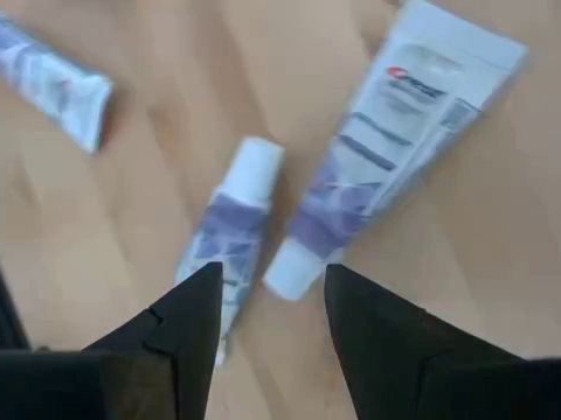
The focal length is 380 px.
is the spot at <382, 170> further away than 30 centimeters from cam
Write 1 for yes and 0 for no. 0
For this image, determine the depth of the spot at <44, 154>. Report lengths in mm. ~196 millimeters
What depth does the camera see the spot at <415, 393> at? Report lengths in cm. ~6.3 centimeters
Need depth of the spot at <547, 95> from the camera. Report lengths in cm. ~11.7 centimeters
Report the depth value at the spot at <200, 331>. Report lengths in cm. ~7.4 centimeters
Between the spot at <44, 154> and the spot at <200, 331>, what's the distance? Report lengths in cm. ~17.5 centimeters
